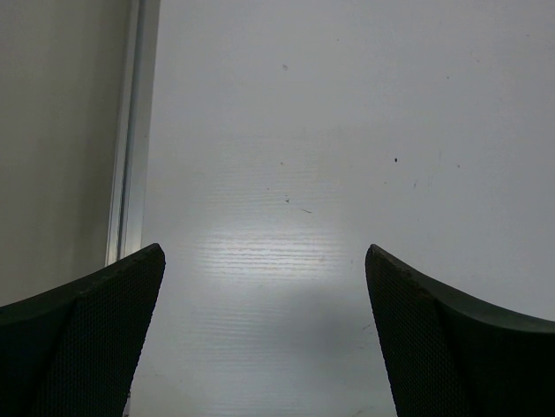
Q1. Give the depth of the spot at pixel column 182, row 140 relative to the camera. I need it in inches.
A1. 15.2

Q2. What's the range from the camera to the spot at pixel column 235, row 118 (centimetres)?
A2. 38.9

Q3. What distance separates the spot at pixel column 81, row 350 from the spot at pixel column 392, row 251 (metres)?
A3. 0.309

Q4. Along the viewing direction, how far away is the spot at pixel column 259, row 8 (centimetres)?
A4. 41.7

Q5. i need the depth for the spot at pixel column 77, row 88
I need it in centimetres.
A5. 42.0

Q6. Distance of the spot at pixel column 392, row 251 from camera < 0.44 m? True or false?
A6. True

